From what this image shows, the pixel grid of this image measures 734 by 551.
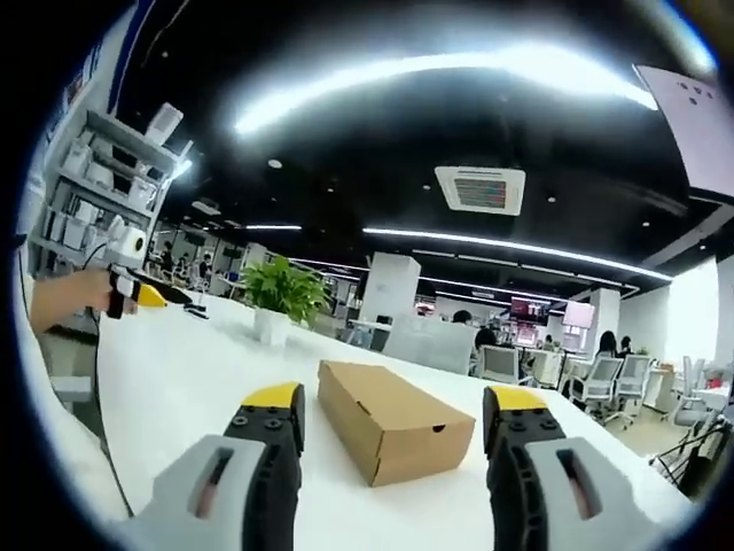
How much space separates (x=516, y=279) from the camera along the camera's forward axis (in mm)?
5237

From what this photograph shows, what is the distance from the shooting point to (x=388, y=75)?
4.798ft

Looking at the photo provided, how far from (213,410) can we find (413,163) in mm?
2845

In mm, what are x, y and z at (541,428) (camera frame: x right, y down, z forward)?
(57, 55, 61)

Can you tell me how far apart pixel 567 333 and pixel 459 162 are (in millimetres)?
2851

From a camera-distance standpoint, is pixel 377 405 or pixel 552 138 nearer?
pixel 377 405

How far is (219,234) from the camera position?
15.628 feet

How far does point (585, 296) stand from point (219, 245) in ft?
29.870

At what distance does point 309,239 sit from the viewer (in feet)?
17.039

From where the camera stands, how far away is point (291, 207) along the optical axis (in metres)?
4.301

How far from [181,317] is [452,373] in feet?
3.908

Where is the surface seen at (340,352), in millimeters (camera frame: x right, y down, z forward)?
(-197, 321, 1005)

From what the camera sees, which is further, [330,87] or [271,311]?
[330,87]

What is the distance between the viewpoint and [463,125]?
182.4cm

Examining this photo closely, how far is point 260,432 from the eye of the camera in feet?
0.205

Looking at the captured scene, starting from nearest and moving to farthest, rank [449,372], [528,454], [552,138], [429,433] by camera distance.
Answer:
[528,454], [429,433], [449,372], [552,138]

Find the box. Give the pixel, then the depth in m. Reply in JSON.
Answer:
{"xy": [393, 419], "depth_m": 0.259}

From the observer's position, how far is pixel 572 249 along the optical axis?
3.252 m
